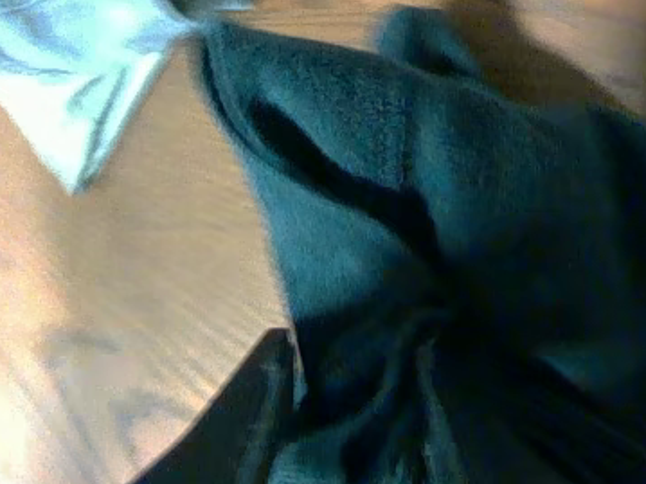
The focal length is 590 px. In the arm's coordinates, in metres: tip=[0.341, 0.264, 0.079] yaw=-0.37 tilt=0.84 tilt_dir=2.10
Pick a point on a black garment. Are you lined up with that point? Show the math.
Black garment: at (600, 308)
Where the gripper would land if it went straight down: (347, 373)
Error right in the picture ≈ 0.022 m
Error up in the picture ≈ 0.006 m
Picture right, in the arm's axes = (cos(yaw), sin(yaw)) = (cos(-0.37), sin(-0.37)) = (0.932, -0.362)
Picture up, in the arm's axes = (-sin(yaw), cos(yaw)) = (0.362, 0.932)
Move = error right × picture right + error up × picture up = 0.022 × (0.932, -0.362) + 0.006 × (0.362, 0.932) = (0.023, -0.002) m
Target = tip + move = (0.341, 0.264) + (0.023, -0.002) = (0.364, 0.262) m
Length of the move = √(0.023² + (-0.002)²) = 0.023 m
Lined up (within 0.02 m)? 0.023 ≥ 0.02, so no
